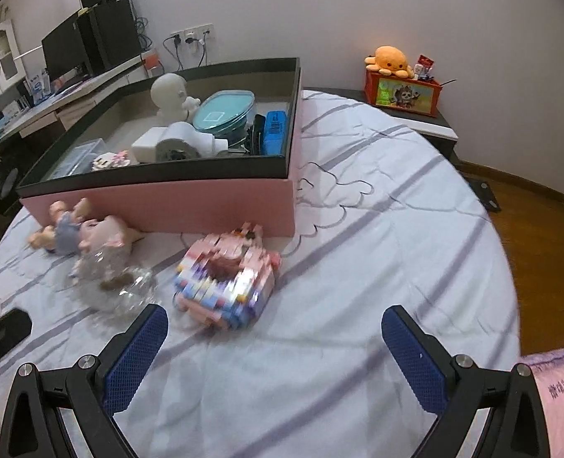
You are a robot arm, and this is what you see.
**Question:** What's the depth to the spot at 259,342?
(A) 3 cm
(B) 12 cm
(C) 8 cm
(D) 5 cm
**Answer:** (B)

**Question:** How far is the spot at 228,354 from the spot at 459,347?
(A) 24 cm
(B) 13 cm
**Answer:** (B)

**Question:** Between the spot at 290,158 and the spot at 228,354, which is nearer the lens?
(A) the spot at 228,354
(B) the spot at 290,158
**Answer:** (A)

